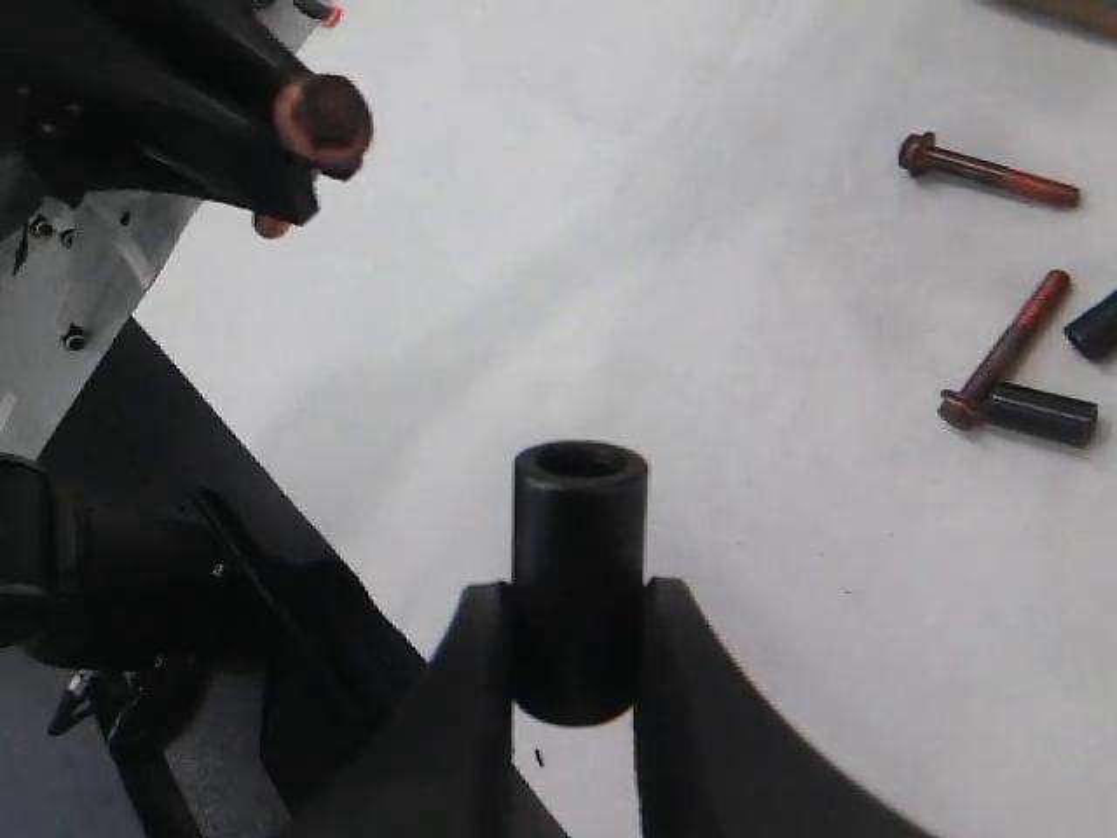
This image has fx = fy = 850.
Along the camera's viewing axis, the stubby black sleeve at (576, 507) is 4 inches out.
